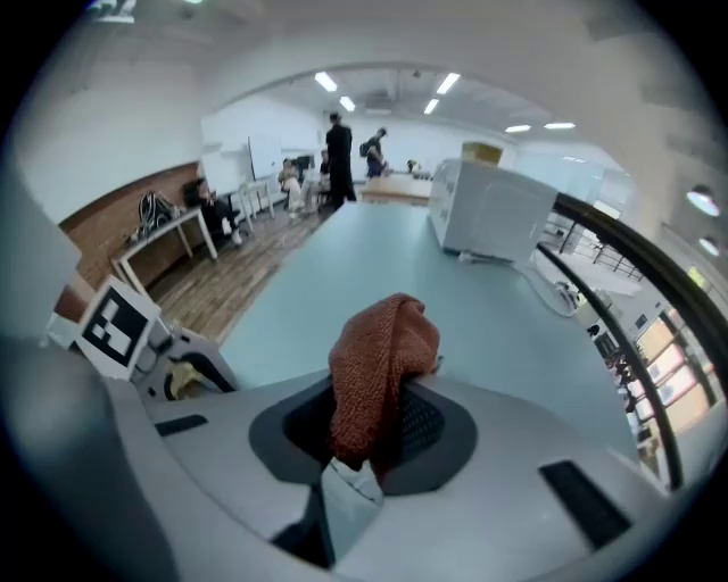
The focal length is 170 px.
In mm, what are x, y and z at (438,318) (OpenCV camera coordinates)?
(131, 61, 301)

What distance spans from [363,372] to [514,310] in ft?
1.31

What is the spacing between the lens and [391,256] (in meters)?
0.46

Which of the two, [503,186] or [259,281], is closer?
[503,186]

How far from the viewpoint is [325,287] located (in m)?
0.36

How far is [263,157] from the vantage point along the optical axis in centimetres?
284.0

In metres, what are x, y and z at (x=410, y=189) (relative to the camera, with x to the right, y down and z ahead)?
(0.376, -0.854, 1.380)

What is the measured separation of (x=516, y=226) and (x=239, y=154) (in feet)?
13.93

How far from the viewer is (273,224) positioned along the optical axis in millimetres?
2870

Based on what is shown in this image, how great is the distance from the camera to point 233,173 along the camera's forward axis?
2391 mm

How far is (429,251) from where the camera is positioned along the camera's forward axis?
486mm

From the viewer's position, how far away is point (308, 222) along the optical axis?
288.8 cm

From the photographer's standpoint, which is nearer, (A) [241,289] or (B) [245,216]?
(A) [241,289]

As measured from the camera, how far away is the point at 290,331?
0.28m

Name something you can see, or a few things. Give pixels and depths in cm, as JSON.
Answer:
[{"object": "rust-red cloth", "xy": [381, 363], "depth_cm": 7.9}]

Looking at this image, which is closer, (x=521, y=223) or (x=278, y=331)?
(x=278, y=331)

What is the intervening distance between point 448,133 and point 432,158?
895 millimetres

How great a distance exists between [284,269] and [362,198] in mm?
1104
